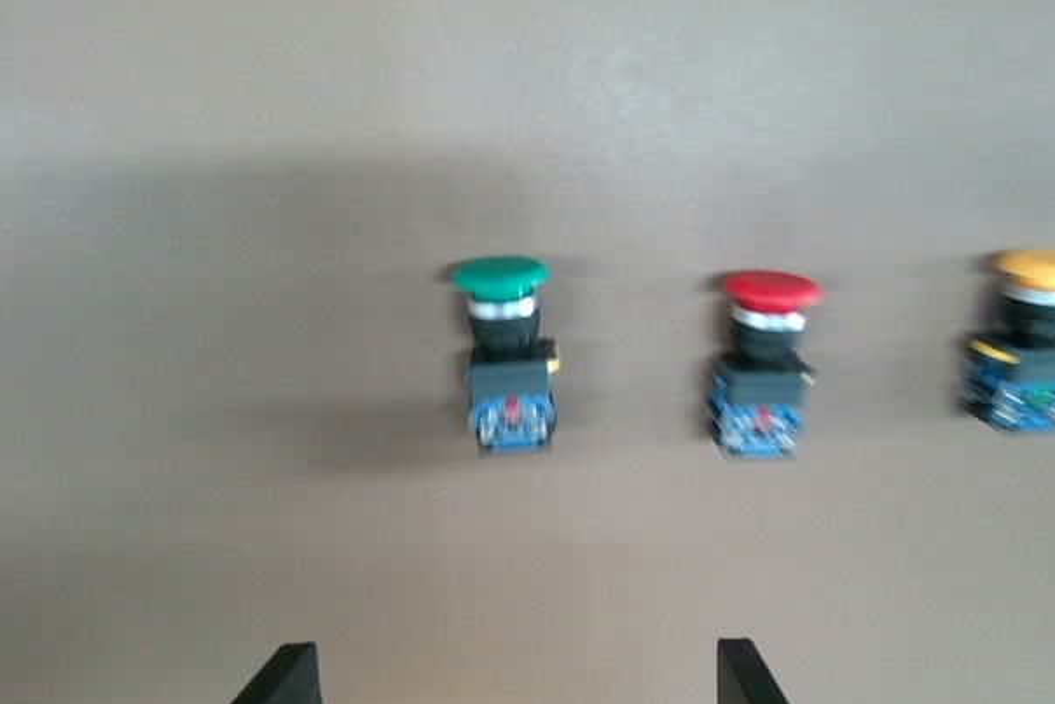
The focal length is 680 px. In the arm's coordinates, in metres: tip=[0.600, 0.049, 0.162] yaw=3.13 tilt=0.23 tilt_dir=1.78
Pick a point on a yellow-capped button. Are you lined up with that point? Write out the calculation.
Yellow-capped button: pixel (1033, 341)
Spot straight below the gripper: (518, 449)
Error right in the image: about 0.225 m
Error up in the image: about 0.039 m
Image right, in the arm's axes = (cos(yaw), sin(yaw)) = (cos(3.13), sin(3.13)) = (-1.000, 0.012)
Image up, in the arm's axes = (-sin(yaw), cos(yaw)) = (-0.012, -1.000)
Move = error right * image right + error up * image up = 0.225 * (-1.000, 0.012) + 0.039 * (-0.012, -1.000) = (-0.225, -0.036) m
New position = tip + move = (0.600, 0.049) + (-0.225, -0.036) = (0.375, 0.013) m
Length of the move = sqrt((-0.225)^2 + (-0.036)^2) = 0.228 m
Lined up (within 0.02 m)? 0.228 >= 0.02, so no
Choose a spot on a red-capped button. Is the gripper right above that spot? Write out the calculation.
Red-capped button: pixel (764, 364)
Spot straight below the gripper: (518, 449)
Error right in the image: about 0.105 m
Error up in the image: about 0.032 m
Image right, in the arm's axes = (cos(yaw), sin(yaw)) = (cos(3.13), sin(3.13)) = (-1.000, 0.012)
Image up, in the arm's axes = (-sin(yaw), cos(yaw)) = (-0.012, -1.000)
Move = error right * image right + error up * image up = 0.105 * (-1.000, 0.012) + 0.032 * (-0.012, -1.000) = (-0.105, -0.031) m
New position = tip + move = (0.600, 0.049) + (-0.105, -0.031) = (0.495, 0.018) m
Length of the move = sqrt((-0.105)^2 + (-0.031)^2) = 0.109 m
Lined up (within 0.02 m)? 0.109 >= 0.02, so no
